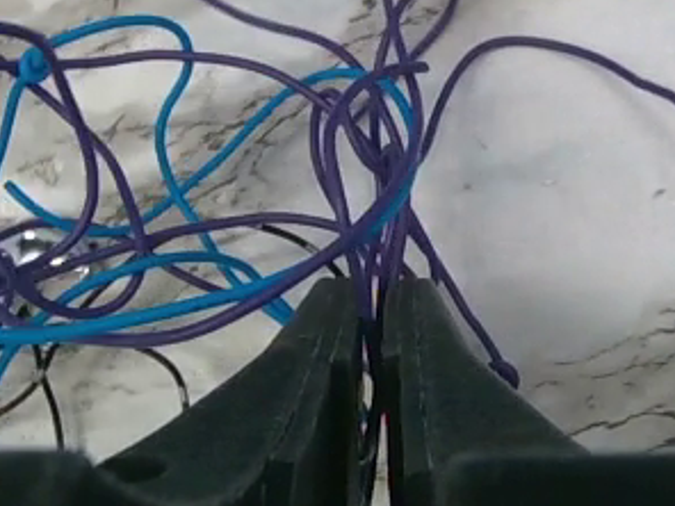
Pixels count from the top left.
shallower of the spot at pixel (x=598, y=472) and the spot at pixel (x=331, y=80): spot at pixel (x=598, y=472)
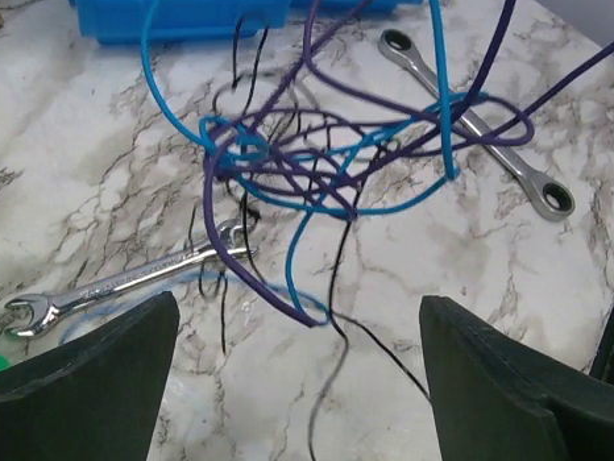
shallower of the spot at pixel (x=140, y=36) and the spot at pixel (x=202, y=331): spot at pixel (x=202, y=331)
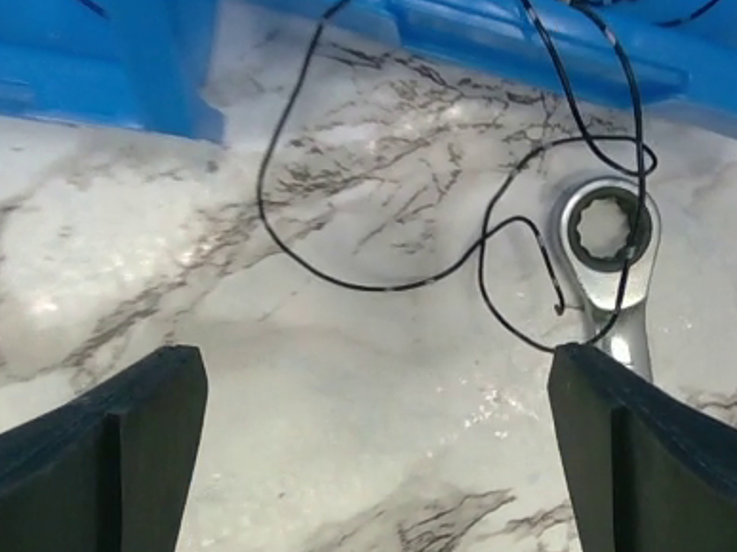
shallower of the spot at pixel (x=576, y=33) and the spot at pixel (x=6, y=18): spot at pixel (x=576, y=33)
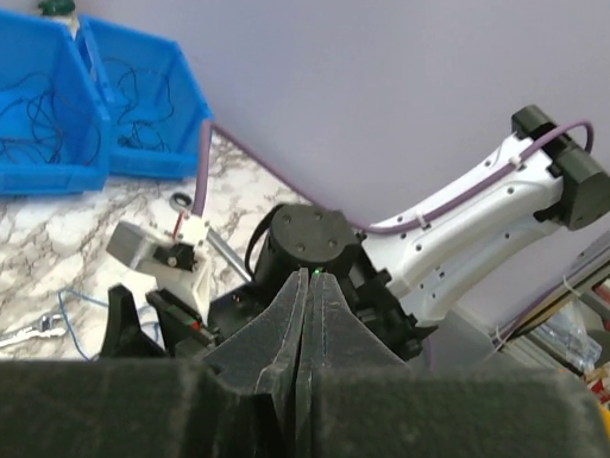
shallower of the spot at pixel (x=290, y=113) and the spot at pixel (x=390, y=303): spot at pixel (x=390, y=303)
